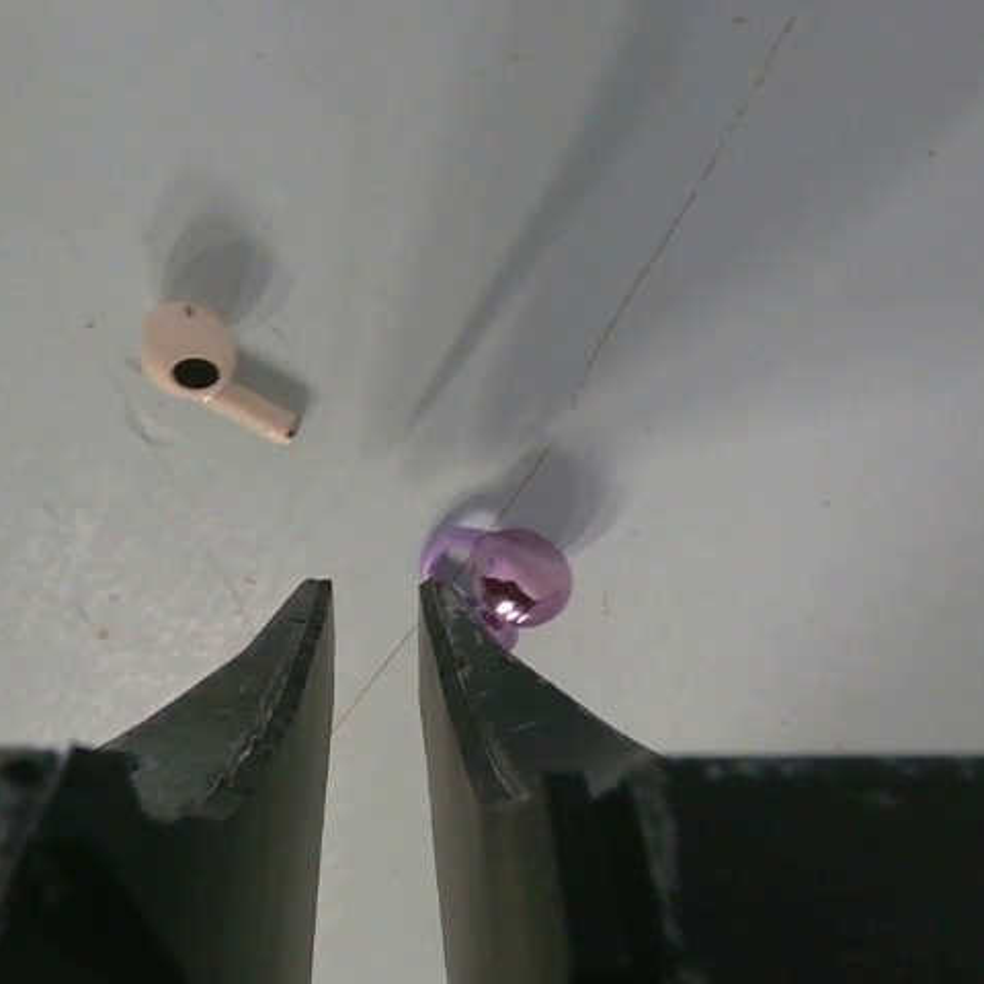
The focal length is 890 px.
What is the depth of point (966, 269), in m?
0.132
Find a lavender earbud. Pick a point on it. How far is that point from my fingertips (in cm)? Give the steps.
Where the fingertips would meet: pixel (375, 597), depth: about 14.9 cm
Lavender earbud: pixel (501, 564), depth: about 15.9 cm
Ahead = object depth - fingertip depth = 15.9 - 14.9 = 1.0 cm
Right of the fingertips: about 2.3 cm
Down from the fingertips: about -0.5 cm
Total distance = sqrt(ahead^2 + right^2 + down^2) = sqrt(1.0^2 + 2.3^2 + (-0.5)^2) = 2.6 cm
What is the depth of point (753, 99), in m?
0.123
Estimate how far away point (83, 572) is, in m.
0.180
